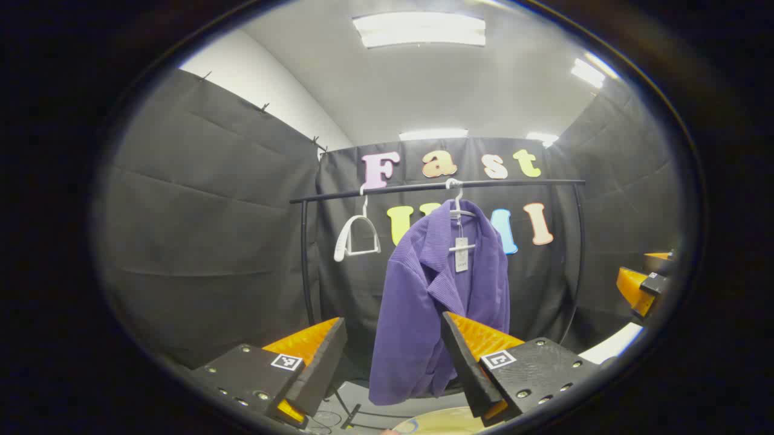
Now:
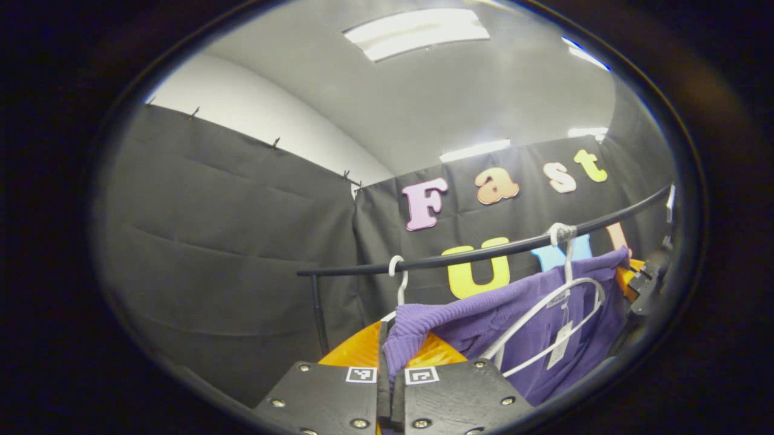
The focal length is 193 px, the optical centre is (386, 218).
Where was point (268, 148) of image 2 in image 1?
[258, 111]
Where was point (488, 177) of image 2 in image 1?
[434, 157]
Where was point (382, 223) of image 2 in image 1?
[341, 182]
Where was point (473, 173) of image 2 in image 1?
[423, 152]
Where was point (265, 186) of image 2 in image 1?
[251, 142]
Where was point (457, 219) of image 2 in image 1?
[403, 185]
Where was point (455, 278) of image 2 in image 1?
[396, 230]
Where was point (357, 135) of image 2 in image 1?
[329, 104]
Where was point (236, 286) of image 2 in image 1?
[221, 225]
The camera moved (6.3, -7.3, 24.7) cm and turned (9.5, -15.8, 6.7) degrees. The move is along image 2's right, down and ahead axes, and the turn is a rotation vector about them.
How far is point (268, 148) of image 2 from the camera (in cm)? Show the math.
Same point in image 1: (258, 111)
Lens distortion: too large to triangulate
Depth by eye ≈ 92.2 cm
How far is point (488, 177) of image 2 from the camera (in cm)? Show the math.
Same point in image 1: (434, 157)
Lens distortion: too large to triangulate
Depth by eye ≈ 91.6 cm
